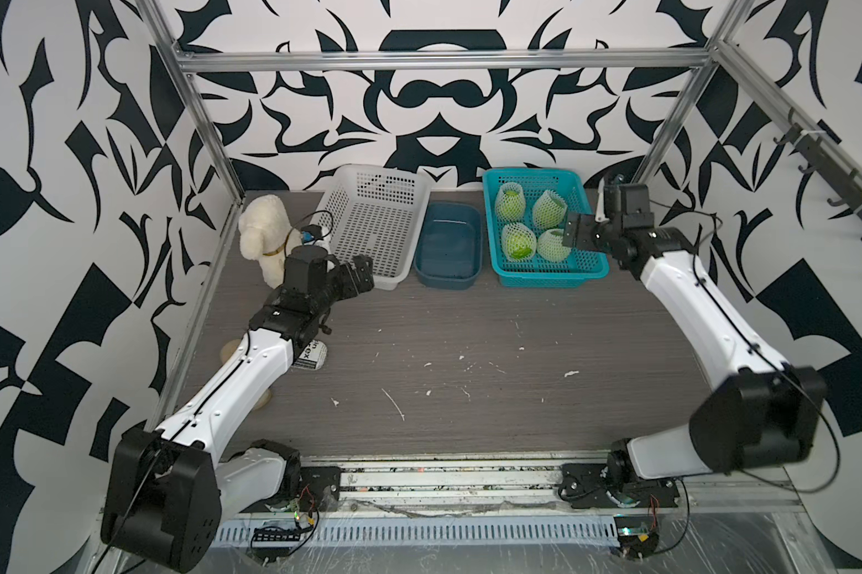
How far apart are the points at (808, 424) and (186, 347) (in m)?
1.09
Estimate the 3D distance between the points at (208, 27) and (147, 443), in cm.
83.4
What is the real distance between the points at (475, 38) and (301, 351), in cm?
74.6
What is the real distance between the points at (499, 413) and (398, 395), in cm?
20.9
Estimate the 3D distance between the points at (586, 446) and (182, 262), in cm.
97.1
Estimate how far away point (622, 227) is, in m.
0.64
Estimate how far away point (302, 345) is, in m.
0.60
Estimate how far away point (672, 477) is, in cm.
58.0
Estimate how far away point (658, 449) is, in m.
0.59
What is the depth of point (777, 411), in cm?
46.2
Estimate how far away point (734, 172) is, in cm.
89.1
